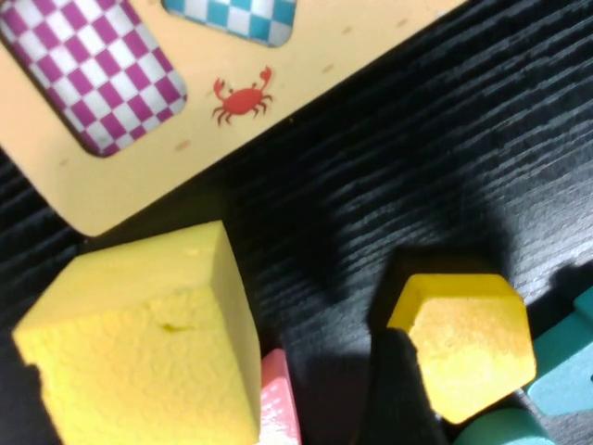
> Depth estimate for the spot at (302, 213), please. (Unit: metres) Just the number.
0.131
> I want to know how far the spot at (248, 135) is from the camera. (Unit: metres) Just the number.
0.118
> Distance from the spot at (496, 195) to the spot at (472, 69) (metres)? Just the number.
0.030
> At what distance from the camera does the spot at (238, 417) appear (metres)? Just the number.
0.104
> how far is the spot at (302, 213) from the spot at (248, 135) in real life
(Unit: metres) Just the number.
0.024
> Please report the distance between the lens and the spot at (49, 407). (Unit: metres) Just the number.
0.100
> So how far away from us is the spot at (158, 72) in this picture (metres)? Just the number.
0.115
